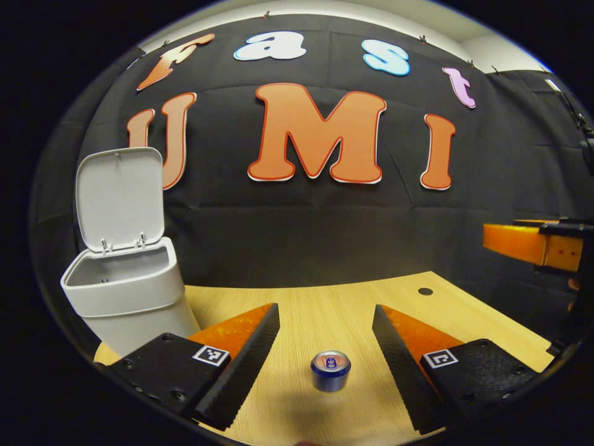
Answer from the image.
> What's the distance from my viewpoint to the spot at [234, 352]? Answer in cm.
Roughly 7.6 cm from the viewpoint.
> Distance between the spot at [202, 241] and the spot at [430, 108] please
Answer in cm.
They're about 97.5 cm apart.
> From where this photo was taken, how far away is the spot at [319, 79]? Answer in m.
0.460 m from the camera.
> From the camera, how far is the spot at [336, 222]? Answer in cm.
The camera is 60.4 cm from the spot at [336, 222].
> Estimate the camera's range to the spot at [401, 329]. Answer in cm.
9.2 cm.
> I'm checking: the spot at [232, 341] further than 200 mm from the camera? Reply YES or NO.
NO.
